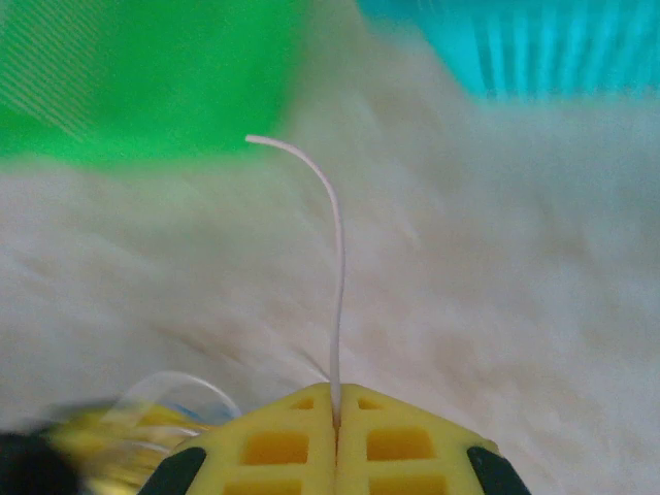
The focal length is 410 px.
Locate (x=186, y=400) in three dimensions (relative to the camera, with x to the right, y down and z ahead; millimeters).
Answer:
(-97, 100, 271)

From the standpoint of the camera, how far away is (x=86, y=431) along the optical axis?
20.1 cm

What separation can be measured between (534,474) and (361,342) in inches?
4.14

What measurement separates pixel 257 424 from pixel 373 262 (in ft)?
0.597

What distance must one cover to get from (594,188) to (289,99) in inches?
8.30

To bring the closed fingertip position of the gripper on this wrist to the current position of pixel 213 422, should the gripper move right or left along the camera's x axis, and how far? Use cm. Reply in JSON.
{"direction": "left", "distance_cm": 7.5}

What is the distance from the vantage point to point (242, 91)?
323mm

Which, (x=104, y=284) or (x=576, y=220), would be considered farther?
(x=104, y=284)

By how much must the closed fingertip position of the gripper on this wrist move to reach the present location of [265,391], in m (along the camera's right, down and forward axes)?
(-0.041, 0.051, 0.158)

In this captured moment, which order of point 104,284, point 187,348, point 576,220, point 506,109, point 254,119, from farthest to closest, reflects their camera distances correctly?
point 104,284 > point 254,119 > point 187,348 > point 506,109 > point 576,220

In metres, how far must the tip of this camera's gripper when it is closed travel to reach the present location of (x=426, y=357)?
0.140

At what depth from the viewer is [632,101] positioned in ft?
0.708

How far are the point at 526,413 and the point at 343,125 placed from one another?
206 mm

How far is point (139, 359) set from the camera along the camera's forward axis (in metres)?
0.295

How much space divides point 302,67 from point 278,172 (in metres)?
0.088

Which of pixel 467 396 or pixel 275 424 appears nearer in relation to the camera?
pixel 275 424

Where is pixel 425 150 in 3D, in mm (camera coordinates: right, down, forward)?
(60, -64, 254)

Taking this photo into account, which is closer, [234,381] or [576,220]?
[576,220]

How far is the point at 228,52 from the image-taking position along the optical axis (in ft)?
1.123

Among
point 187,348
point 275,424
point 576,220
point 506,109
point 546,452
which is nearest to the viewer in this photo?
point 275,424

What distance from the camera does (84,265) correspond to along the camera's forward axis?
34.5 centimetres

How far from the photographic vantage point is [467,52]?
0.189 metres

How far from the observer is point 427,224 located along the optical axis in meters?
0.241

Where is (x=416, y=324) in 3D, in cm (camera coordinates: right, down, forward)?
(4.8, 4.1, 22.8)

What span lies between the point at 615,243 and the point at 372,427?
0.192 m

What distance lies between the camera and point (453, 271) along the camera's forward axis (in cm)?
22.8

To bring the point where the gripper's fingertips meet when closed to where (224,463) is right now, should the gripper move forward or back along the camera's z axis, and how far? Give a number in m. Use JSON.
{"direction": "back", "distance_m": 0.034}
